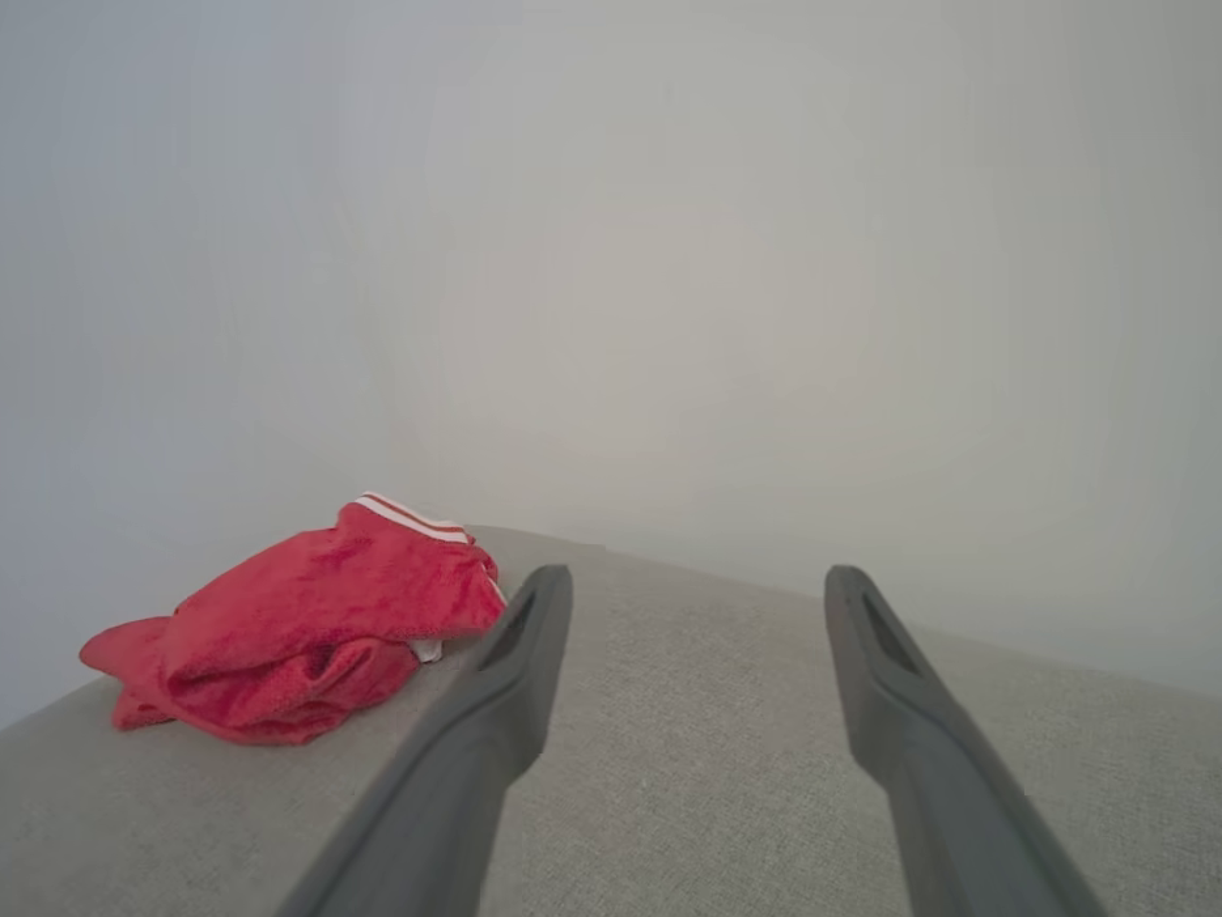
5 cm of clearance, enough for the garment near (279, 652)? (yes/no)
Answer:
No
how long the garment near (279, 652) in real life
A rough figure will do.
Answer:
22 cm
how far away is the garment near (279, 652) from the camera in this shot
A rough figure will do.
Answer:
32 cm
